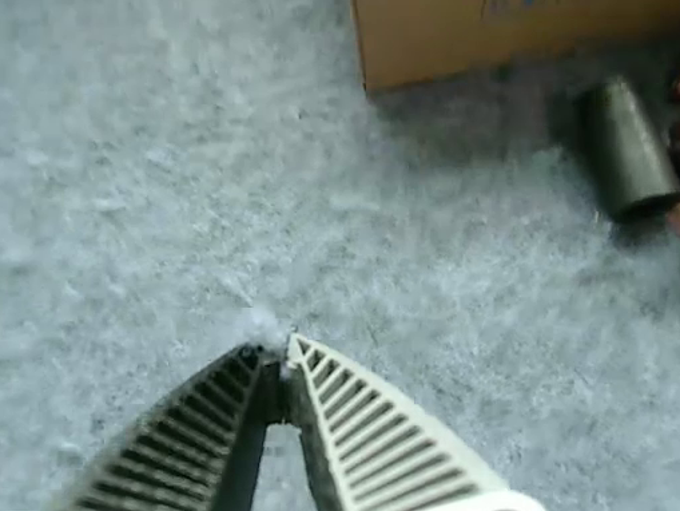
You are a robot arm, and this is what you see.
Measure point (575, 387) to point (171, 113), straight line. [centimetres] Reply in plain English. Point (575, 387) and point (171, 113) are 14.4 cm apart.
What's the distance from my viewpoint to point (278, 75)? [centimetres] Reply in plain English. The scene depth at point (278, 75) is 19.3 cm.
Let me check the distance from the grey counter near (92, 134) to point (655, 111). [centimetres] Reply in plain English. In the real scene, the grey counter near (92, 134) and point (655, 111) are separated by 17.0 cm, point to point.
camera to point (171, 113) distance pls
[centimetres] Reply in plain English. The camera is separated from point (171, 113) by 19.4 cm.
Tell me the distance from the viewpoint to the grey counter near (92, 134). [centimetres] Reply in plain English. The depth of the grey counter near (92, 134) is 19.5 cm.
